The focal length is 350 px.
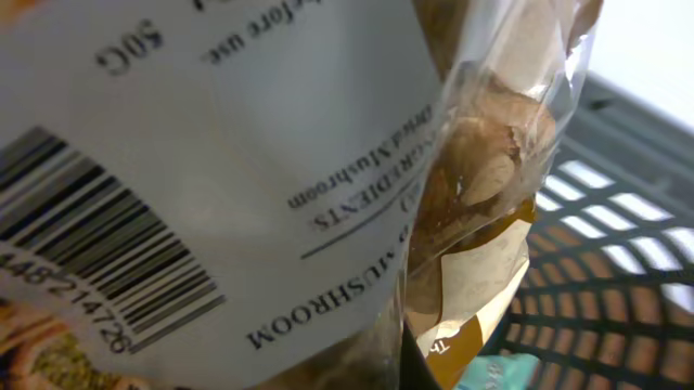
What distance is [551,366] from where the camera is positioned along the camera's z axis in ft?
0.955

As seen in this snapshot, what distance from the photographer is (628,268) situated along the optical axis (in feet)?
0.809

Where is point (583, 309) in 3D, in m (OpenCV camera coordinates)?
(0.197, 0.095, 0.286)

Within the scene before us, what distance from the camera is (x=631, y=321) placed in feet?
0.803

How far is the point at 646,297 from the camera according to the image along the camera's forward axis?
238 millimetres

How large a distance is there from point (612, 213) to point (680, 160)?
5.5cm

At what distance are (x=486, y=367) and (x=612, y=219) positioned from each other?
0.170 metres

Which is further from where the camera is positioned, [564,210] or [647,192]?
[564,210]

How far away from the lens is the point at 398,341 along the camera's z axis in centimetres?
6.6

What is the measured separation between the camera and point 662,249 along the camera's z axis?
0.221m

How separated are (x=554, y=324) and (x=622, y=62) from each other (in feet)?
0.727

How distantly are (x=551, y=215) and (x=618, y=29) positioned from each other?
13.7 cm

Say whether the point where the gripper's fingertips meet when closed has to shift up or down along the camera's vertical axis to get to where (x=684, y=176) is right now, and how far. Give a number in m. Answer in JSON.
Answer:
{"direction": "up", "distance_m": 0.044}

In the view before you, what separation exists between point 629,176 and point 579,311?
144mm

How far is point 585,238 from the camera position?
0.855ft

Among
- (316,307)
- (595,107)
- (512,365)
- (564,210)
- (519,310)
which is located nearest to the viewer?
(316,307)

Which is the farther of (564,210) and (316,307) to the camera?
(564,210)

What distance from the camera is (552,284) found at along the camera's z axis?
0.318 m

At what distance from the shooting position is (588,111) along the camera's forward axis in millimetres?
188

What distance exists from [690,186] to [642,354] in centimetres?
11.9

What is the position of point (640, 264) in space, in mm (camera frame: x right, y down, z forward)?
(202, 48, 237)

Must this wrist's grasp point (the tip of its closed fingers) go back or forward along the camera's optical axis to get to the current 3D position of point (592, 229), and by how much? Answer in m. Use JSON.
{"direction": "forward", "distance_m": 0.155}

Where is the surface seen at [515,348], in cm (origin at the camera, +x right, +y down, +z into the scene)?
(16.7, 15.0, 34.0)

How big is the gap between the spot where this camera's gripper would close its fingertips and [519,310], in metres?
0.334

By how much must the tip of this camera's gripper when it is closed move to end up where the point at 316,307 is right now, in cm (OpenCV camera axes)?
(-0.5, -1.5, -3.4)

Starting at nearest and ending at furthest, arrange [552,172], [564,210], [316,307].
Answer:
[316,307] < [552,172] < [564,210]

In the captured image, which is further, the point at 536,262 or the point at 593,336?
the point at 536,262
